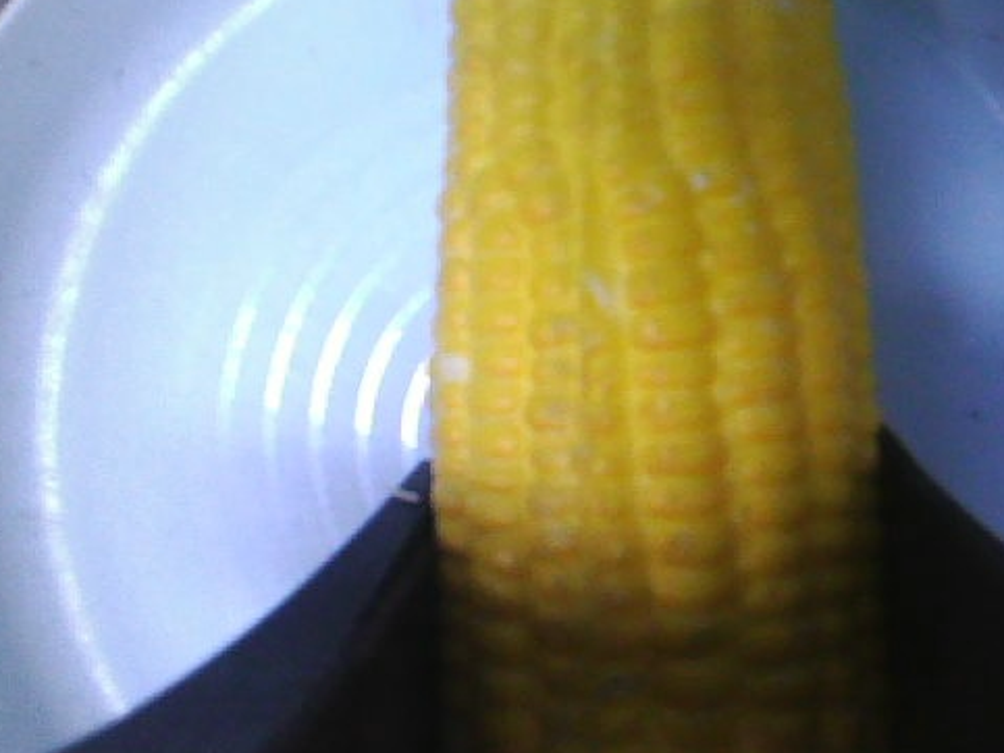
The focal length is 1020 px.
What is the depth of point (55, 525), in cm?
14.6
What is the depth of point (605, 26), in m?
0.096
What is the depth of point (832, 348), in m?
0.094
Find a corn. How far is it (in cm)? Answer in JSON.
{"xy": [657, 410], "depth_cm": 8.8}
